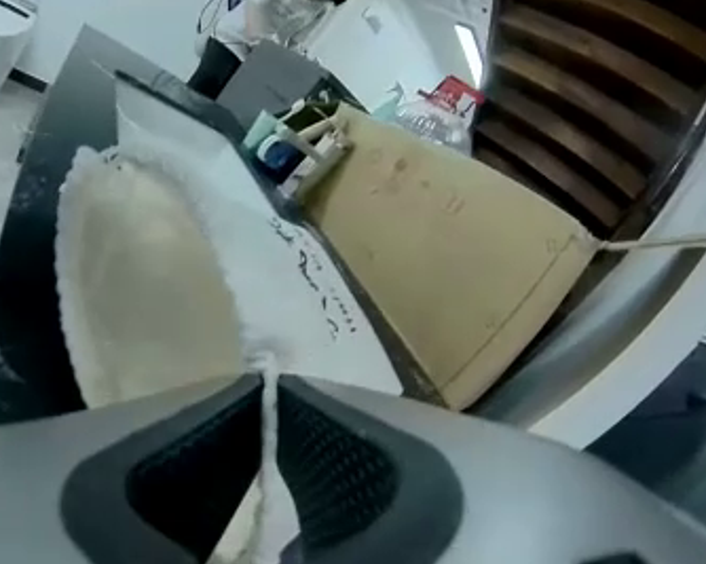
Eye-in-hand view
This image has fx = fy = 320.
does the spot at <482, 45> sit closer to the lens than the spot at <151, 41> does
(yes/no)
no
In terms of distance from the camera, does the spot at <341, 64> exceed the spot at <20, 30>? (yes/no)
yes
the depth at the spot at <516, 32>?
1.52 m
